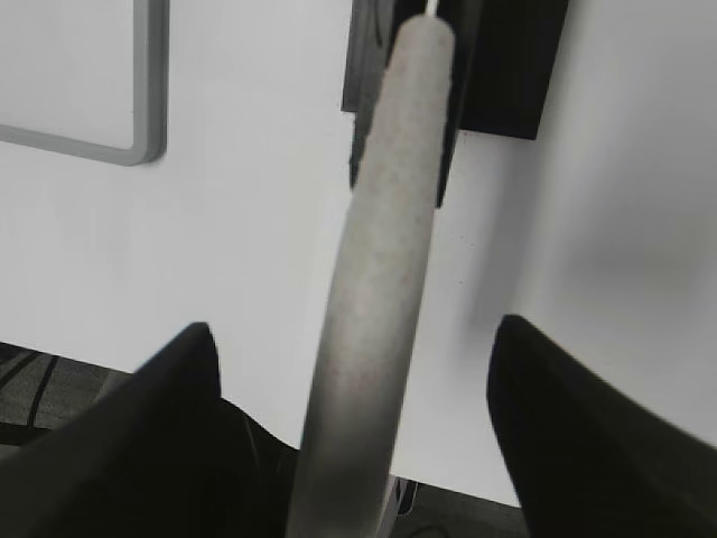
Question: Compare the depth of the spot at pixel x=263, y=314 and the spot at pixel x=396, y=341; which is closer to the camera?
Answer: The spot at pixel x=396, y=341.

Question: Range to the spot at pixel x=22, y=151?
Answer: 267 mm.

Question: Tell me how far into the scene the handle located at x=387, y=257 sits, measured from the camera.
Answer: 93 mm.

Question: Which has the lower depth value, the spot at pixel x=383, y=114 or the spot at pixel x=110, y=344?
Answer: The spot at pixel x=383, y=114.

